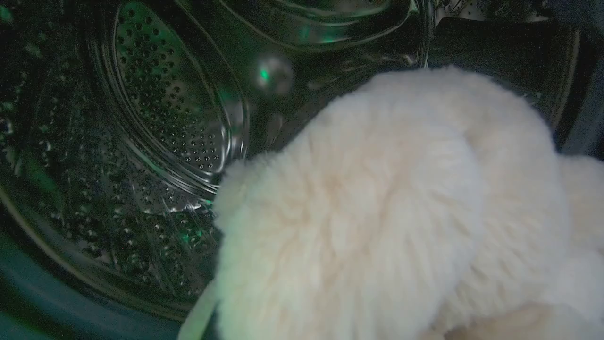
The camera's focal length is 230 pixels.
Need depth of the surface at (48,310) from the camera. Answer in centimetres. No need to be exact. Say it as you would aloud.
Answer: thirteen centimetres
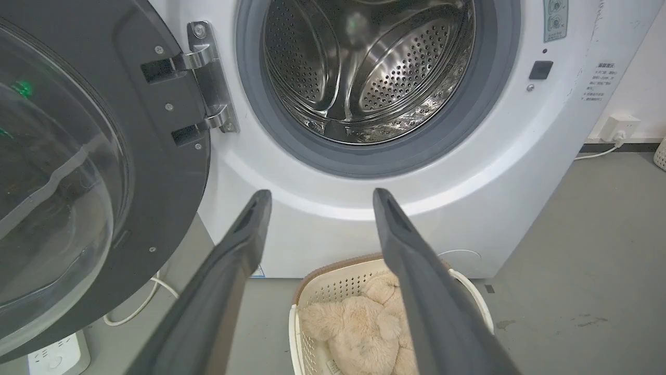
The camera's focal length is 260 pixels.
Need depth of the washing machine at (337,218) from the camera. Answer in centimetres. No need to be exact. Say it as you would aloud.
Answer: forty-seven centimetres
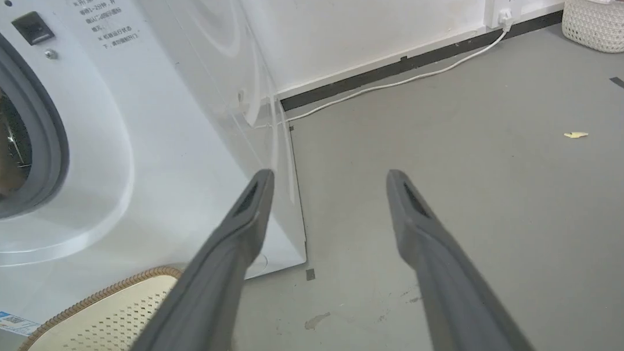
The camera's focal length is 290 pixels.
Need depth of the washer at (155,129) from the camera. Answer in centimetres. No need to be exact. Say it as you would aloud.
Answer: thirty-one centimetres
